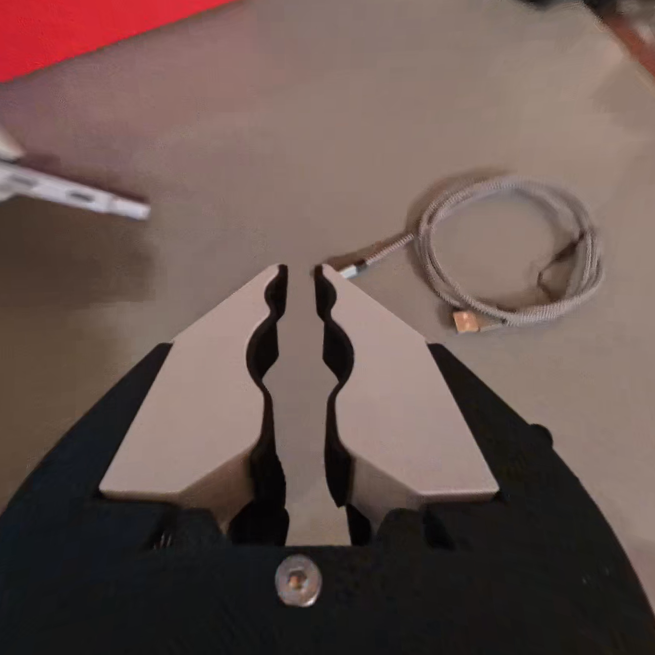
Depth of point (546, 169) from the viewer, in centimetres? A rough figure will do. It's roughly 28 cm from the lens.
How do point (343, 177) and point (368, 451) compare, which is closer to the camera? point (368, 451)
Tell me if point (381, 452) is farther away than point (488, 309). No
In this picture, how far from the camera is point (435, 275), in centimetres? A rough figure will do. The depth is 25 cm.
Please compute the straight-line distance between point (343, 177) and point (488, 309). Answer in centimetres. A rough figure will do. Approximately 13 cm.
